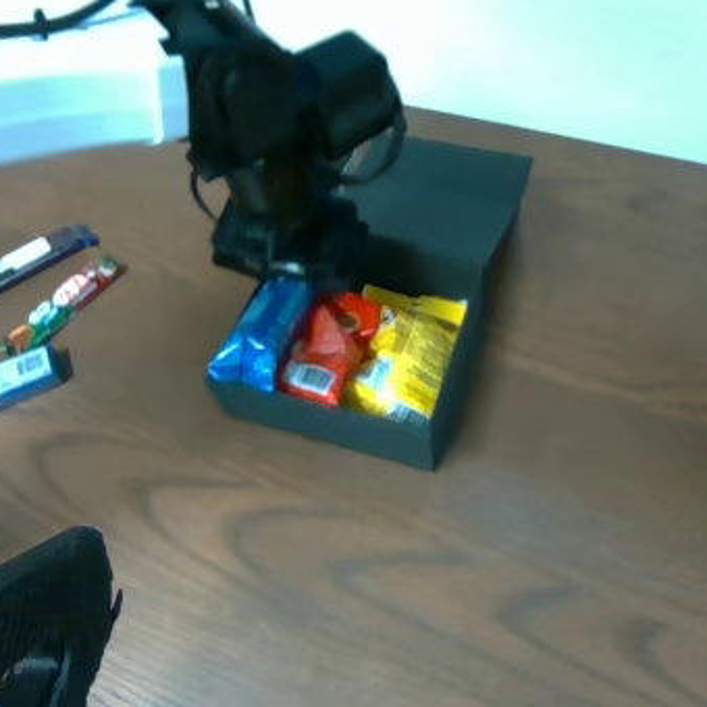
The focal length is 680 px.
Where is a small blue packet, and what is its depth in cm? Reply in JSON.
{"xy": [248, 360], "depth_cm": 56.2}
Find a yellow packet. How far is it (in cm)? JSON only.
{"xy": [400, 377], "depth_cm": 59.1}
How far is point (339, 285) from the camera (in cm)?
52.8
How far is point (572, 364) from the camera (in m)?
0.650
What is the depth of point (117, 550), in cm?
55.9
